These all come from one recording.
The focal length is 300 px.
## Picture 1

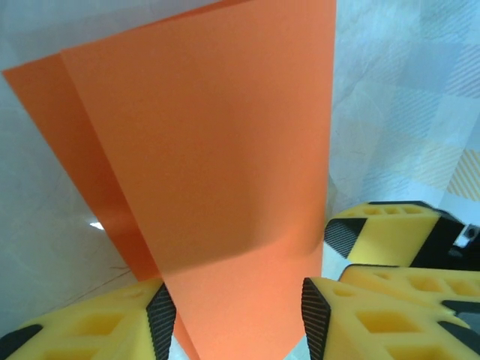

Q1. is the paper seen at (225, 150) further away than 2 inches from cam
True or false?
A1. True.

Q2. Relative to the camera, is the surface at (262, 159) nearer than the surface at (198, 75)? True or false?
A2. False.

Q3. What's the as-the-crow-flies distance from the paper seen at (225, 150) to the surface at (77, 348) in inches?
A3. Roughly 2.3 inches.

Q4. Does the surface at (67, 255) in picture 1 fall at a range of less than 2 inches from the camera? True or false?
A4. False.

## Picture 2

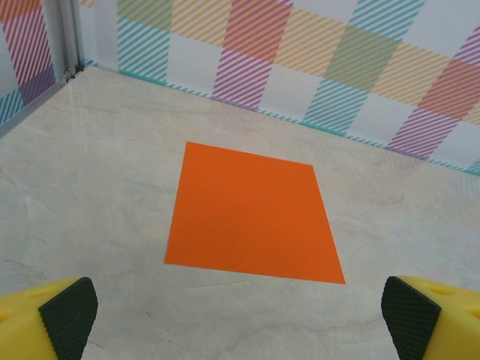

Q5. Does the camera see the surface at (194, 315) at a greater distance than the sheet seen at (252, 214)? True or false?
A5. False.

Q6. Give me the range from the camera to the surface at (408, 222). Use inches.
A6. Roughly 16.0 inches.

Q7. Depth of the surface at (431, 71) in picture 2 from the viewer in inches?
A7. Roughly 18.3 inches.

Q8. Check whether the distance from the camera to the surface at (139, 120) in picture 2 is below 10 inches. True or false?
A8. False.

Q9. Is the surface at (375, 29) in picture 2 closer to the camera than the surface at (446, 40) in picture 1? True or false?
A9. False.

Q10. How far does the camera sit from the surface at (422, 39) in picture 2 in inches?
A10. Roughly 17.2 inches.

